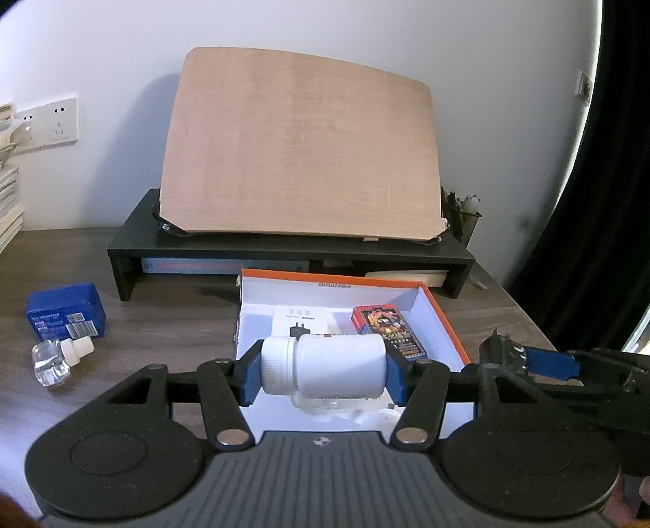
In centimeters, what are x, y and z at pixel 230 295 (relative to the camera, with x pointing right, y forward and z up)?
(-11.7, 36.8, -2.2)

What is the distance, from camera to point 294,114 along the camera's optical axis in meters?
0.357

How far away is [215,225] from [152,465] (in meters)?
0.305

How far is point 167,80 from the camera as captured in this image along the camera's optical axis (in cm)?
35.3

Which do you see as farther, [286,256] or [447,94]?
[447,94]

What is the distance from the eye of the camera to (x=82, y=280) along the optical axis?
0.327 meters

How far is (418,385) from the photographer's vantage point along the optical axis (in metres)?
0.086

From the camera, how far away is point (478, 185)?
603 millimetres

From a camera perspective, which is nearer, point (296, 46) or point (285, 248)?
point (285, 248)

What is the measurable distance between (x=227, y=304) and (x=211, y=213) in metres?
0.110

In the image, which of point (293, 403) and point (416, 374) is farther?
point (293, 403)

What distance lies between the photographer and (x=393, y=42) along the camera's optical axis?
39.3 centimetres

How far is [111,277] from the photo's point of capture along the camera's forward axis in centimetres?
34.6

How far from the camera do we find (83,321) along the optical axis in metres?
0.237

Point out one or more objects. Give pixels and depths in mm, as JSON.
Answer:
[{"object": "blue box", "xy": [64, 313], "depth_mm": 220}, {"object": "white pill bottle", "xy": [325, 366], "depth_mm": 122}, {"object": "orange-rimmed white box", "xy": [443, 323], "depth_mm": 322}, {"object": "black monitor riser", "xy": [284, 248], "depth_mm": 334}, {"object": "tilted wooden board", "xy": [300, 146], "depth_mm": 361}]

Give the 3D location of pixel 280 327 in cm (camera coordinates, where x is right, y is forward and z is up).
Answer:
(-4.4, 29.9, -5.0)

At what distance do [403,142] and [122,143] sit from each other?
454 millimetres

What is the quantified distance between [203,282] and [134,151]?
10.62 inches
